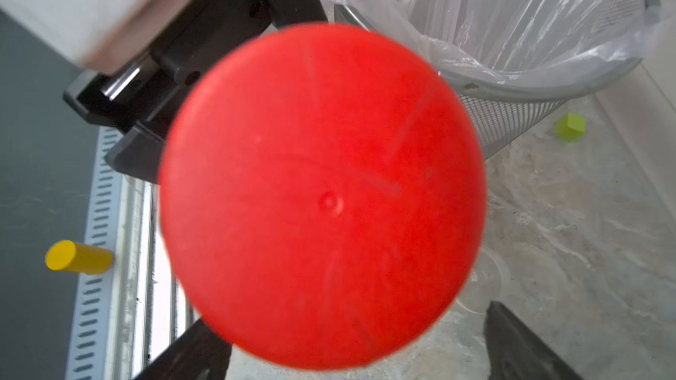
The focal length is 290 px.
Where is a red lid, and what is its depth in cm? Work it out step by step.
Position in the image: (323, 170)
Edge pixels: (160, 202), (485, 190)
Size in the image = √((485 - 160)² + (202 - 190)²) = 325 px
Physical size ≈ 6.0 cm
Depth = focal length · physical size / size in the image = 290 · 6.0 / 325 = 5.4 cm
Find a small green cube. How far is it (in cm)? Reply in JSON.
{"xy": [568, 128], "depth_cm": 47.7}
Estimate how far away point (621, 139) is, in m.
0.511
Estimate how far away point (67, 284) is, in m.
0.365
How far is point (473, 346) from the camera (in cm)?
36.8
